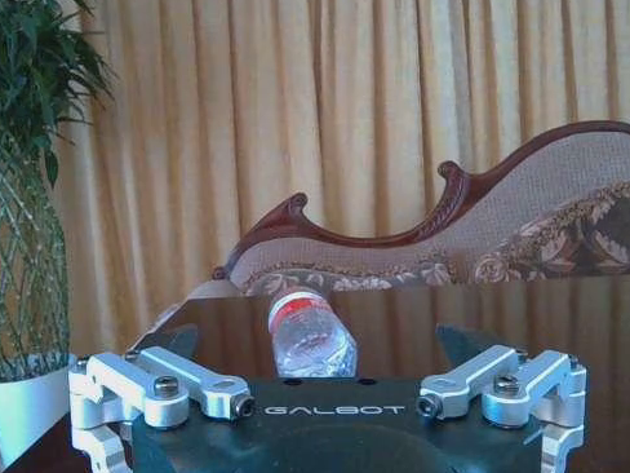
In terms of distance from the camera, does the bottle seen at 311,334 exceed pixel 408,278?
no

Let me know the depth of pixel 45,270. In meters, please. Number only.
1.852

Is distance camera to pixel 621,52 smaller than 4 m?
yes

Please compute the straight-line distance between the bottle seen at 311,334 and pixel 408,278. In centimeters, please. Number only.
131.0

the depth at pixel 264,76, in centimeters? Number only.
236.4

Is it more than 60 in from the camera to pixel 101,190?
yes

